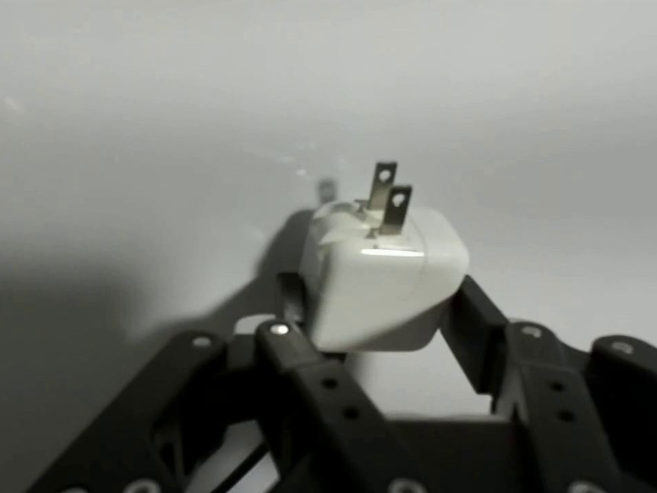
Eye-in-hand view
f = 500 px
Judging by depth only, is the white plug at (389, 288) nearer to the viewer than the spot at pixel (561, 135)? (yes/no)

Yes.

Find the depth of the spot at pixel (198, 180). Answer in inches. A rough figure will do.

6in.

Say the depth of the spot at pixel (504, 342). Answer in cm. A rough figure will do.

13cm.

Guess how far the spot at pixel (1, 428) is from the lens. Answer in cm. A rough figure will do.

16cm.

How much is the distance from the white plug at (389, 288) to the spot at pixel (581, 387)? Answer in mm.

55mm.

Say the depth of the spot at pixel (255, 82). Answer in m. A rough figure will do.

0.15m.

